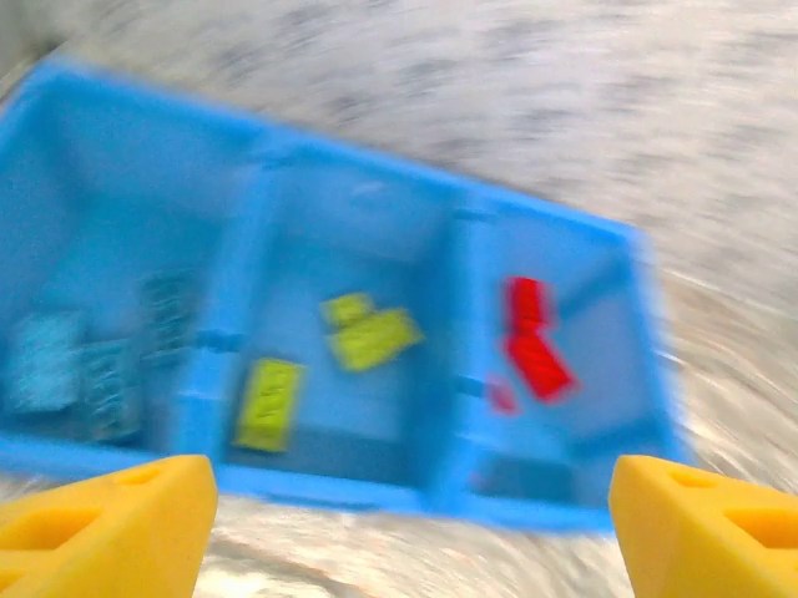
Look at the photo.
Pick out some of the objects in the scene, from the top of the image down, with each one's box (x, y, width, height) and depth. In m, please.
- blue plastic bin: [0, 62, 682, 469]; 0.387 m
- blue block: [142, 273, 54, 92]; 0.370 m
- red block: [507, 277, 44, 58]; 0.457 m
- yellow block: [324, 293, 50, 35]; 0.403 m
- yellow block: [330, 308, 93, 63]; 0.389 m
- blue block: [5, 313, 80, 101]; 0.307 m
- red block: [506, 334, 70, 68]; 0.432 m
- blue block: [82, 340, 61, 102]; 0.312 m
- yellow block: [236, 359, 68, 93]; 0.346 m

